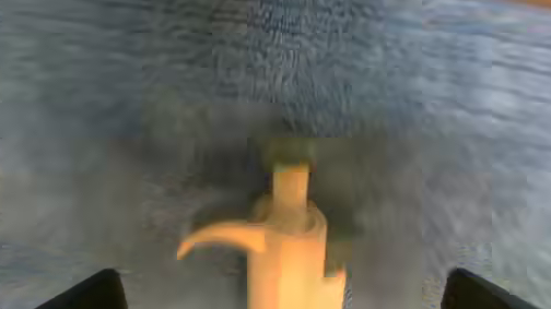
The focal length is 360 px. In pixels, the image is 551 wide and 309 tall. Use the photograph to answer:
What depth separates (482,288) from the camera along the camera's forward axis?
0.077 m

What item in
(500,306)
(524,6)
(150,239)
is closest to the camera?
(500,306)

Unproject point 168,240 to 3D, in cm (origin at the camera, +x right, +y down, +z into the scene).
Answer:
(-4.0, 3.3, 13.3)

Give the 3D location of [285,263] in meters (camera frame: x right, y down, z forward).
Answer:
(0.003, 0.035, 0.112)

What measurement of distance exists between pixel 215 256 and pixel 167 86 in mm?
64

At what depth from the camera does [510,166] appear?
4.59 inches

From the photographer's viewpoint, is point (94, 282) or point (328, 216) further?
point (328, 216)

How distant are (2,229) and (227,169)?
94 millimetres

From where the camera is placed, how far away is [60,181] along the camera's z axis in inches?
5.05

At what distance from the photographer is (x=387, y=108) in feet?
0.373

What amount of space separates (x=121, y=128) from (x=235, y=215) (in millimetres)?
50

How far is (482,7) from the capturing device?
10.4 cm

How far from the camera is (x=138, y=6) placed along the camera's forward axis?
109 mm

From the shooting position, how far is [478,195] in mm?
120

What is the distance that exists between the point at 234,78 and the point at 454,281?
0.278ft

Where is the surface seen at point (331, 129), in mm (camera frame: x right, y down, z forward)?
(18, -8, 117)

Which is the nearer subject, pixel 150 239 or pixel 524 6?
pixel 524 6

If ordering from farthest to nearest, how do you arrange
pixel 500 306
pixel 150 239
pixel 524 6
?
pixel 150 239
pixel 524 6
pixel 500 306

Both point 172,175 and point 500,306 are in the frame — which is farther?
point 172,175

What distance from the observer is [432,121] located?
0.114 m

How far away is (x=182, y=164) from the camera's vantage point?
4.85 inches

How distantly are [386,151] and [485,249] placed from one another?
0.053 meters

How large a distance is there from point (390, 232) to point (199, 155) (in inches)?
2.86
